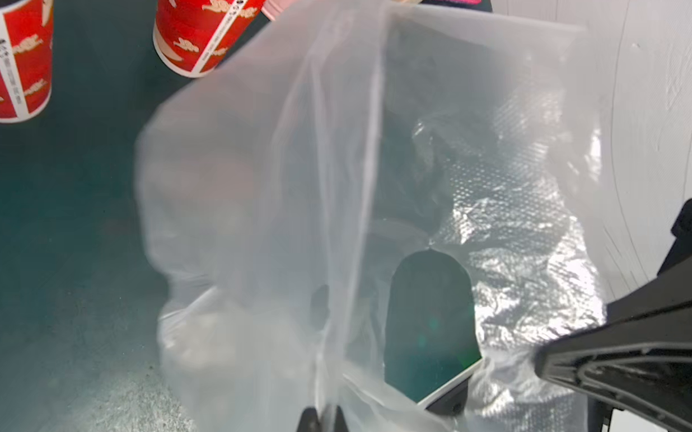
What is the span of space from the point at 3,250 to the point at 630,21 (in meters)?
0.749

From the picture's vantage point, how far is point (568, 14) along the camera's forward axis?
60.5 centimetres

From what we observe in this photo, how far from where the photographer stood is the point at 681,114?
0.525 meters

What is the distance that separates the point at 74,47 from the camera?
11.18 inches

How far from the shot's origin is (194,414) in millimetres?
295

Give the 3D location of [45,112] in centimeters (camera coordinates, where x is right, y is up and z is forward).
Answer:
(-22.7, 7.3, 26.8)

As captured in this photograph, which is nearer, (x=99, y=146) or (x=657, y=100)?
(x=99, y=146)

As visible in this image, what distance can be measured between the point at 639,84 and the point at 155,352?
674mm

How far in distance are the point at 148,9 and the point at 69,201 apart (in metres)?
0.172

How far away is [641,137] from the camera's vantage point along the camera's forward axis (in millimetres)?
561

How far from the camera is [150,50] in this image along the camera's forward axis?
31.8 centimetres

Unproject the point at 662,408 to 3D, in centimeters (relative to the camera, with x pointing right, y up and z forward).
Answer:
(11.2, -6.5, 14.2)

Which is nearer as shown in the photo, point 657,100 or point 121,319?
point 121,319

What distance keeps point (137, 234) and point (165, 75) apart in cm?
13.3

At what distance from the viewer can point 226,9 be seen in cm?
24.5

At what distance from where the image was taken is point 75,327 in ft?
0.858

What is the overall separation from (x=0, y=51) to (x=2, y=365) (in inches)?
7.62

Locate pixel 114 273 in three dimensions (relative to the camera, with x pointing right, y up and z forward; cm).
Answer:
(-18.1, -4.2, 28.0)

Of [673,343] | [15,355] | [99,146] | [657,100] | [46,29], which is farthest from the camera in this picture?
[657,100]

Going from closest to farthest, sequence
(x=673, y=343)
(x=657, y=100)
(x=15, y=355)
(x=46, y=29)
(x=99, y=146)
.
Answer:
(x=673, y=343) → (x=46, y=29) → (x=15, y=355) → (x=99, y=146) → (x=657, y=100)

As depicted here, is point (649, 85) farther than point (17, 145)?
Yes

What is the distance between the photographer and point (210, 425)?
29.0 cm

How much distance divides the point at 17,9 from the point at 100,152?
0.150 metres
